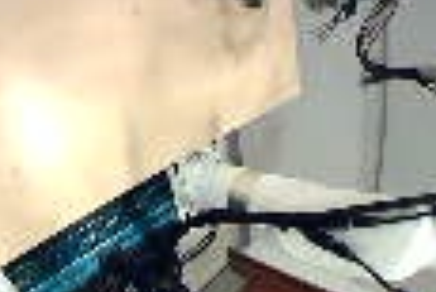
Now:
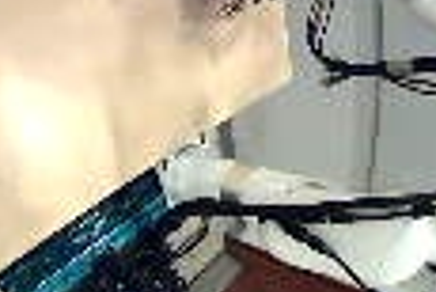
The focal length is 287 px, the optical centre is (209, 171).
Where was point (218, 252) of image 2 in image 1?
[222, 266]
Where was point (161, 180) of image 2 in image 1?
[172, 184]
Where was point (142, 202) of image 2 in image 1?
[151, 206]
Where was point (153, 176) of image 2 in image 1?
[164, 180]
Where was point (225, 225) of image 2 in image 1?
[230, 236]
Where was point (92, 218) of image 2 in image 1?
[102, 217]
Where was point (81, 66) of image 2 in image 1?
[99, 69]
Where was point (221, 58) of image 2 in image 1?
[238, 68]
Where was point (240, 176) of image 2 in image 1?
[250, 181]
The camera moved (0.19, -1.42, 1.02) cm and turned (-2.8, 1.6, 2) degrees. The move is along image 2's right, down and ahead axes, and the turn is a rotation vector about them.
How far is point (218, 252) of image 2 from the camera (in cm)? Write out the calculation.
Same point in image 1: (222, 266)
Lens distortion: small
Corrected for the turn = (222, 266) rotated by (2.8, -1.6, -2) degrees = (217, 250)
Shift in y = 250 - 252 = -2 px, too small to triangulate
Depth ≈ 194.7 cm
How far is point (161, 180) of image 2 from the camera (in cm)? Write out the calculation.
Same point in image 1: (172, 184)
Lens distortion: small
Corrected for the turn = (172, 184) rotated by (2.8, -1.6, -2) degrees = (164, 171)
Shift in y = 171 - 180 = -9 px, too small to triangulate
Depth ≈ 52.8 cm
